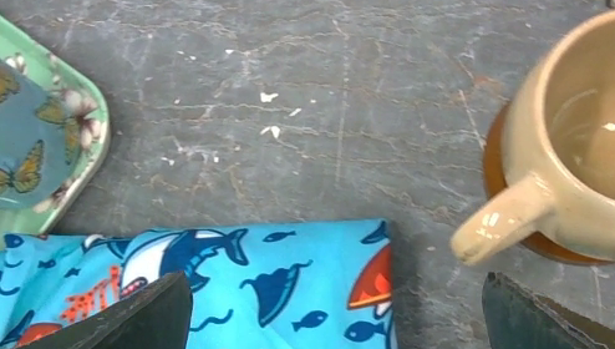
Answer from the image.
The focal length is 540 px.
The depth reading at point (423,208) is 31 centimetres.
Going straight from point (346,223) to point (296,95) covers 10 centimetres.
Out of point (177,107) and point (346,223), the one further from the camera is point (177,107).
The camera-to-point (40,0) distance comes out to 43 centimetres.
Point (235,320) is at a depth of 27 centimetres.
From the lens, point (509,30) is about 33 centimetres away.
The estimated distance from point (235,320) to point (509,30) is 23 centimetres.
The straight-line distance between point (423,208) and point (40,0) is 33 centimetres.
